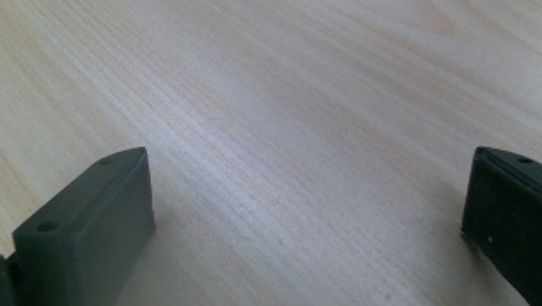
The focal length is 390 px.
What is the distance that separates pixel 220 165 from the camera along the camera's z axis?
11.4cm

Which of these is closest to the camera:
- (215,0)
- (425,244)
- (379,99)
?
(425,244)

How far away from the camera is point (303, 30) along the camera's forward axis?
13.7 cm

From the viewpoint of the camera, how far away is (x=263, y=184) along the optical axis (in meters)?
0.111

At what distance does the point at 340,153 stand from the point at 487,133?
0.150 ft

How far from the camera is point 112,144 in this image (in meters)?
0.119

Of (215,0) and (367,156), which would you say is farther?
(215,0)

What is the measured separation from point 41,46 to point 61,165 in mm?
51

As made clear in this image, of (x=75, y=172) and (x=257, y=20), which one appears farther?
(x=257, y=20)

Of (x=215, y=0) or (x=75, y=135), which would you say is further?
(x=215, y=0)

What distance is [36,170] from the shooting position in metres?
0.115

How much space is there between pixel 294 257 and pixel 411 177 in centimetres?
4.1

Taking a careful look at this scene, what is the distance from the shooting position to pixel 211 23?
13.9 centimetres

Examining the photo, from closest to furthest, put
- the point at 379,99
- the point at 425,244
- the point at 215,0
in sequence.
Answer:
the point at 425,244, the point at 379,99, the point at 215,0

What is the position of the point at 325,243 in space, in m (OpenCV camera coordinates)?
(0.014, 0.024, 0.103)

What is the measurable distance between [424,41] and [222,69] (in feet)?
0.232

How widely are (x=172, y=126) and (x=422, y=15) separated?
9.7 cm

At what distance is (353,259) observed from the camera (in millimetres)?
101

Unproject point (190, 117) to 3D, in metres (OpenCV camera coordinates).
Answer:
(-0.026, -0.011, 0.122)

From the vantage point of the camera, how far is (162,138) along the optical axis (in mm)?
119

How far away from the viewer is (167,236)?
10.6cm

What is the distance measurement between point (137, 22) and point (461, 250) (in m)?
0.130

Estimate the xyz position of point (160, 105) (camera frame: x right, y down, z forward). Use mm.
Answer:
(-36, -16, 124)
